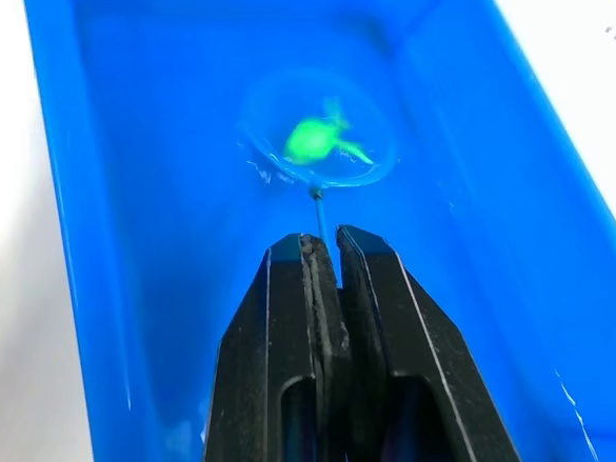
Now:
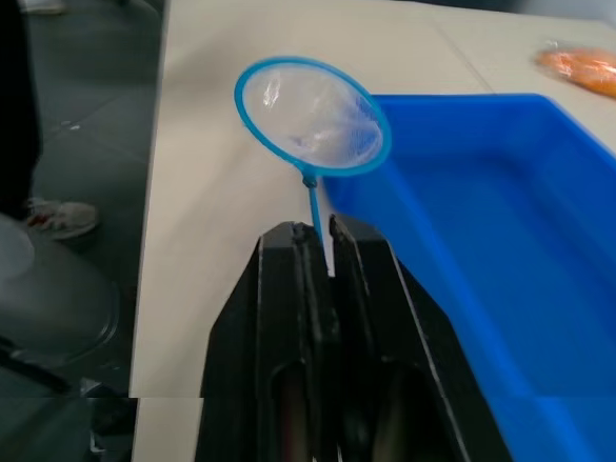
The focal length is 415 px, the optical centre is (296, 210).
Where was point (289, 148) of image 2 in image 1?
moved
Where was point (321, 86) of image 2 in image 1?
out of view
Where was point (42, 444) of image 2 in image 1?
out of view
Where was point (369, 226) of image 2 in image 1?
on the gripper
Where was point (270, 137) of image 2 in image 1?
moved
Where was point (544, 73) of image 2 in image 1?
out of view
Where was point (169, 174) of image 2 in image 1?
out of view
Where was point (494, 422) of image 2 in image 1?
on the gripper
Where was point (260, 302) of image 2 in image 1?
on the gripper
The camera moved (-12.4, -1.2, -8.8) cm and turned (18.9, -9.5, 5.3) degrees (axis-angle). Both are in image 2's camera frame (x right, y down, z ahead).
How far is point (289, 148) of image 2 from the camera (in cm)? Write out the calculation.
Same point in image 1: it moved, so can't triangulate
Depth by eye ≈ 17.6 cm
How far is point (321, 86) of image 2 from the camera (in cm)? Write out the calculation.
Same point in image 1: out of view, so can't triangulate
Depth by eye ≈ 19.4 cm
